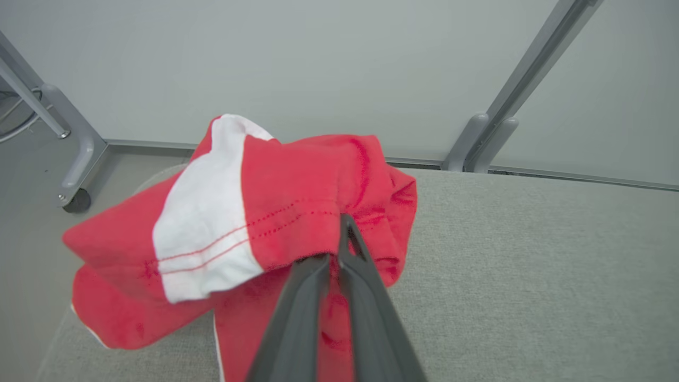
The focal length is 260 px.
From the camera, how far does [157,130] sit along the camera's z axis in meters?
0.563

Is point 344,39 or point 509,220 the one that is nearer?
point 509,220

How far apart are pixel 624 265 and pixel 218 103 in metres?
0.676

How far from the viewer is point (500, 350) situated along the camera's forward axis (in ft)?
0.695

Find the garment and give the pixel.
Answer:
[297, 181]

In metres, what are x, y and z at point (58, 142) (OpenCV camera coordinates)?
(-0.657, -0.142, 0.568)

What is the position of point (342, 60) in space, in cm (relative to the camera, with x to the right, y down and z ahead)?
(0.4, -25.4, 45.6)

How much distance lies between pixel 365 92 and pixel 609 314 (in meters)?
0.472

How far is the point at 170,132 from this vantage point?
0.572 m

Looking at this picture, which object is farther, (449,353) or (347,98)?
(347,98)

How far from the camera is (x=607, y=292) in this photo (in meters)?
0.255

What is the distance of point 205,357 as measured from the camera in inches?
7.81

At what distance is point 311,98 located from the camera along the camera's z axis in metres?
0.520

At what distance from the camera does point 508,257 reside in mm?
269

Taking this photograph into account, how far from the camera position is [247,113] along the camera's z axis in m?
0.540

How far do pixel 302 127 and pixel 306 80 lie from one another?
11.1cm

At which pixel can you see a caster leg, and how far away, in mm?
(86, 157), 598 mm

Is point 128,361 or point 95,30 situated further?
point 95,30

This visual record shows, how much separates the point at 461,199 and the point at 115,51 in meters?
0.601
